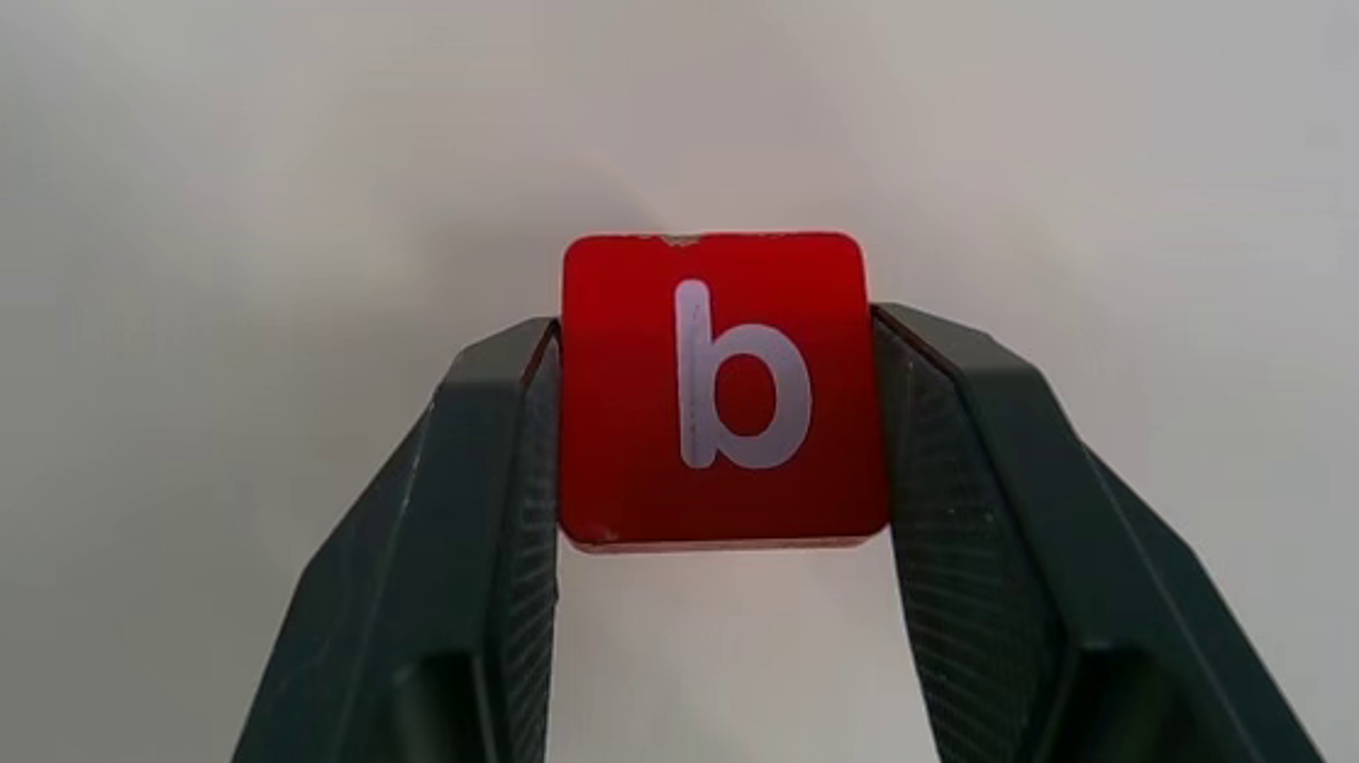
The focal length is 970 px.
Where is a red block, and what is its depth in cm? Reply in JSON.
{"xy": [720, 405], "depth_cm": 9.4}
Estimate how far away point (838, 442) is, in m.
0.09
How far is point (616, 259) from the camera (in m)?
0.10
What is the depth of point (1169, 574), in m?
0.06
